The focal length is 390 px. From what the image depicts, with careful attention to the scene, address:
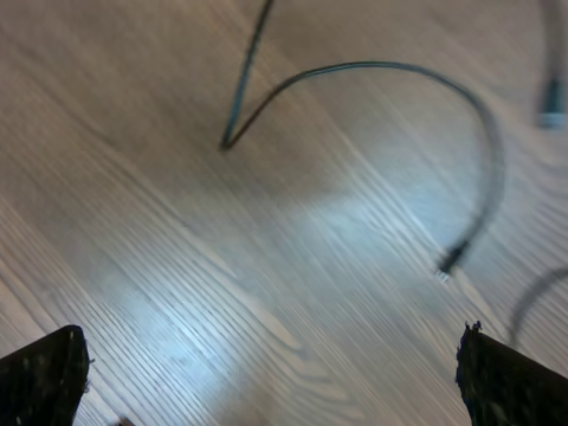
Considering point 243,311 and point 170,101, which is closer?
point 170,101

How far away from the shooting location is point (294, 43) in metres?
0.33

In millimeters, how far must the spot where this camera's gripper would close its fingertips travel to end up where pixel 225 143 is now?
270

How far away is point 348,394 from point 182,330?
0.569 ft

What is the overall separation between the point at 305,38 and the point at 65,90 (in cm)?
22.1

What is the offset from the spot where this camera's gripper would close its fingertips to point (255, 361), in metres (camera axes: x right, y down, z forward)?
(-0.026, 0.111, 0.279)

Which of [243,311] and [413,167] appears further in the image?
[243,311]

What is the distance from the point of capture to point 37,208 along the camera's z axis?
0.36 metres

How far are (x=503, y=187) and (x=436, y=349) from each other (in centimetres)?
16.0

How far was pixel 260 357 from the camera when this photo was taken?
374 millimetres

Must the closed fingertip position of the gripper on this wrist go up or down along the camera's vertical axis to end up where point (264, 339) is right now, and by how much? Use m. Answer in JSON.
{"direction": "down", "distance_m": 0.088}

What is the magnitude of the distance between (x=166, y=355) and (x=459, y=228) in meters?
0.30

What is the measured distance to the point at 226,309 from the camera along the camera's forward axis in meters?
0.37

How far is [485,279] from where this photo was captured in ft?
1.14

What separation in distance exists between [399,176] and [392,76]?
8.5 cm

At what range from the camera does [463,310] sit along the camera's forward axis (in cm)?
35.4

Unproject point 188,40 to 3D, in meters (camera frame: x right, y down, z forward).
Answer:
(-0.083, -0.149, 0.331)

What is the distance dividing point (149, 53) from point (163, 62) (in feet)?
0.05

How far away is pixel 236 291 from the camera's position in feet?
1.20

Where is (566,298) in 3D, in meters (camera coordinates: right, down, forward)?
(0.254, 0.077, 0.346)

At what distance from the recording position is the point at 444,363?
36.3 cm

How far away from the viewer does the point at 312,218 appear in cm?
34.9

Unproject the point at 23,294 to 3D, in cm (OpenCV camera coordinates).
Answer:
(-26.2, 8.1, 37.8)

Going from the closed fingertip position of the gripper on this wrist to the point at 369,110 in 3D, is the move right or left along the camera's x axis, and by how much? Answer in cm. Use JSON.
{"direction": "right", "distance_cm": 7.6}

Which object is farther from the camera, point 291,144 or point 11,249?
point 11,249
